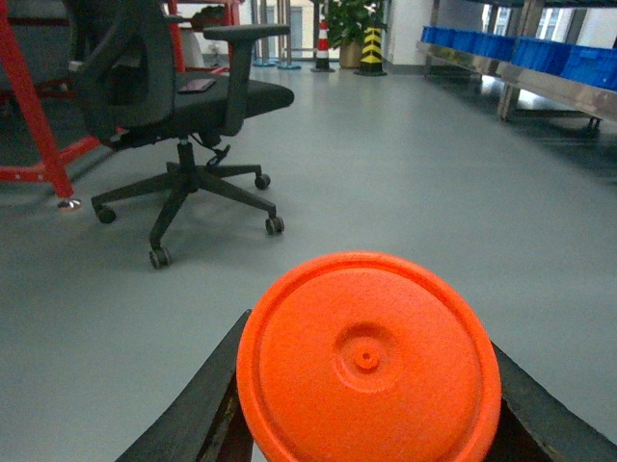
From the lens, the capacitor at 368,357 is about 6.5 centimeters away.
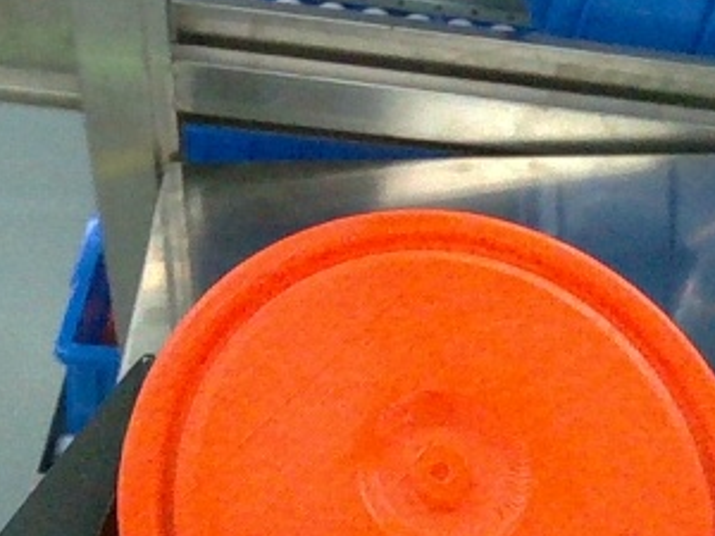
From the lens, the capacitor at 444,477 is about 7.0 centimeters away.
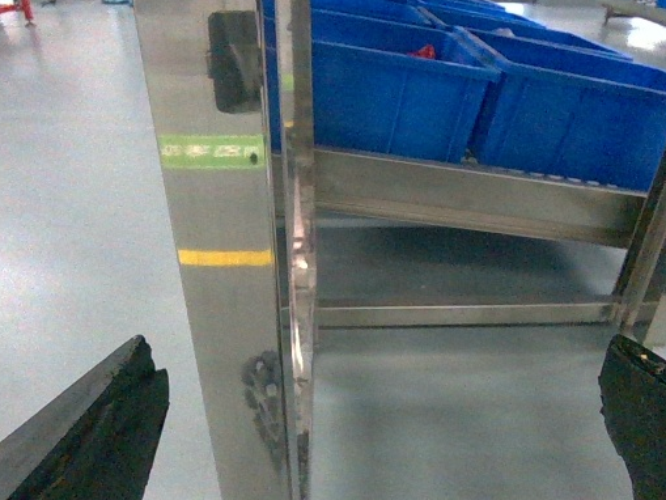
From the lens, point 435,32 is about 105.2 centimeters away.
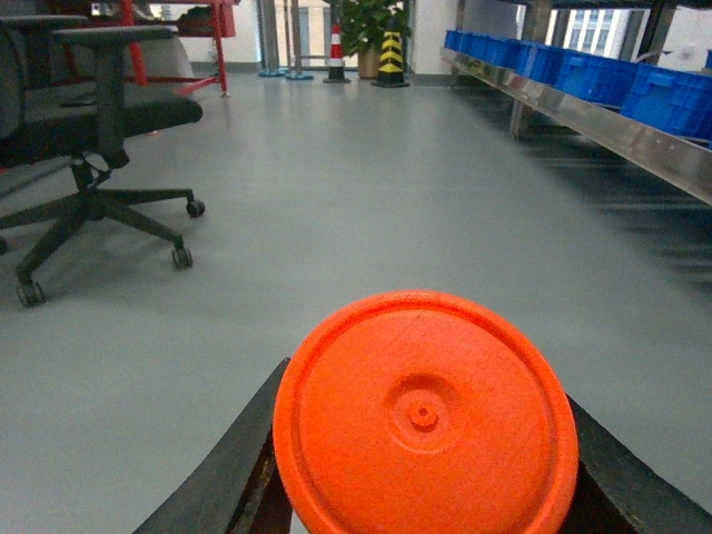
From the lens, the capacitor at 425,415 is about 6.5 centimeters away.
